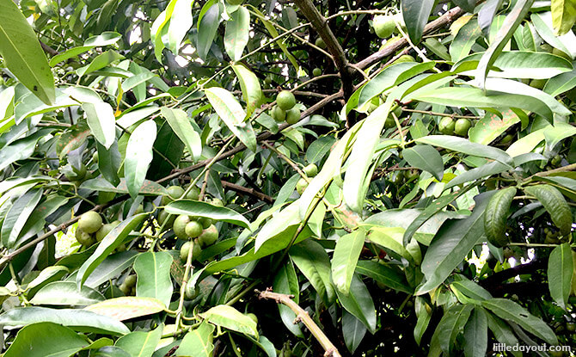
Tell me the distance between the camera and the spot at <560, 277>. 62.7 centimeters
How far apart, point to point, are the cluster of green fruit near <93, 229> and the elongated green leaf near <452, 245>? 46.2 centimeters
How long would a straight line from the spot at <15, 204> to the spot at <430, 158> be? 51.7 centimeters
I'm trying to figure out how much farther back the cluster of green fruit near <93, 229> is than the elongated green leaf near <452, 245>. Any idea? 20.9 centimeters
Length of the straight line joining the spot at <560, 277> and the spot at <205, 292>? 40.3 centimeters
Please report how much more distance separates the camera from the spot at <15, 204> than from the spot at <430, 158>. 16.5 centimeters
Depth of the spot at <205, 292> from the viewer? 68.7 centimeters
